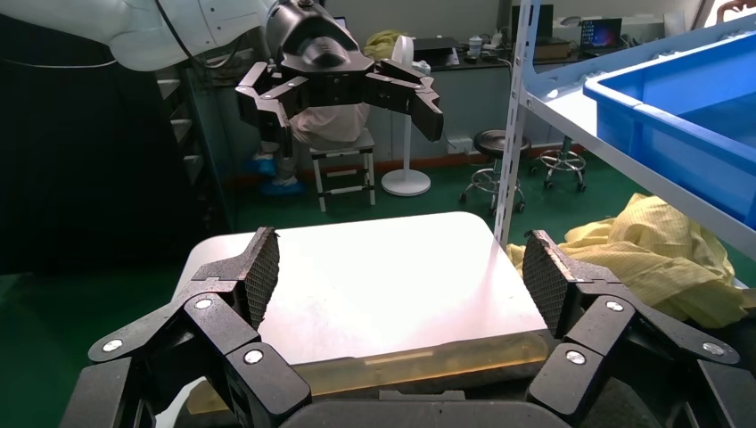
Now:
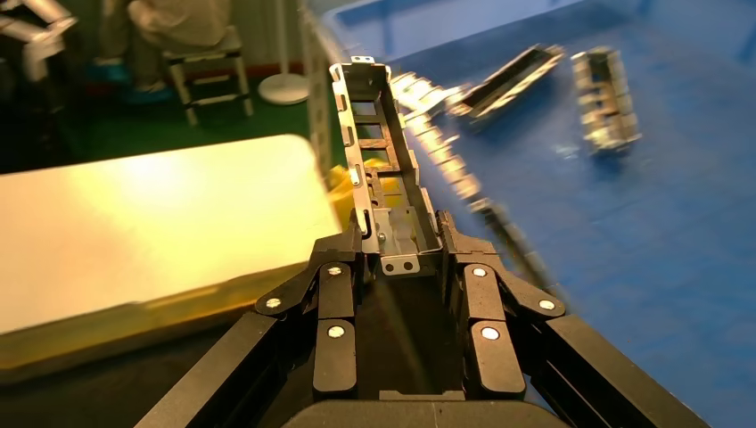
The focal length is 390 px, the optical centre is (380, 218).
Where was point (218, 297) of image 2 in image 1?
[437, 361]
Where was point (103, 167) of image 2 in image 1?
[301, 232]
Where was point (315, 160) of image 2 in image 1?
[495, 234]
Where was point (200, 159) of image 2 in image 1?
[382, 229]
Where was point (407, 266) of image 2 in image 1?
moved
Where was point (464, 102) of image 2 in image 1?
out of view
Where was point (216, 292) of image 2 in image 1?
[433, 355]
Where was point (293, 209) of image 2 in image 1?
[482, 281]
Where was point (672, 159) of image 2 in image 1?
out of view
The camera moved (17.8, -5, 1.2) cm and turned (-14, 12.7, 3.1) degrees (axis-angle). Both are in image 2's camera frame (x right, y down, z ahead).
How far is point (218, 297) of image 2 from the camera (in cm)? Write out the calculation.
In image 1: (437, 361)
Lens distortion: small
Corrected for the turn = (437, 361) rotated by (14, -12.7, -3.1) degrees = (354, 258)
Shift in x = 354 - 218 = 136 px
Pixels from centre = 354 - 380 = -26 px
Depth = (focal length × move right - pixels from centre × move ahead) / shift = (390 × 17.8 - (-26) × 1.2) / 136 = (6942 - (-31.2)) / 136 = 6973.2 / 136 = 51.3 cm
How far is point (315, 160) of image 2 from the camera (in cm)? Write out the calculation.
In image 1: (495, 234)
Lens distortion: small
Corrected for the turn = (495, 234) rotated by (14, -12.7, -3.1) degrees = (405, 135)
Shift in x = 405 - 315 = 90 px
Pixels from centre = 405 - 380 = 25 px
Depth = (focal length × move right - pixels from centre × move ahead) / shift = (390 × 17.8 - 25 × 1.2) / 90 = (6942 - 30) / 90 = 6912 / 90 = 76.8 cm
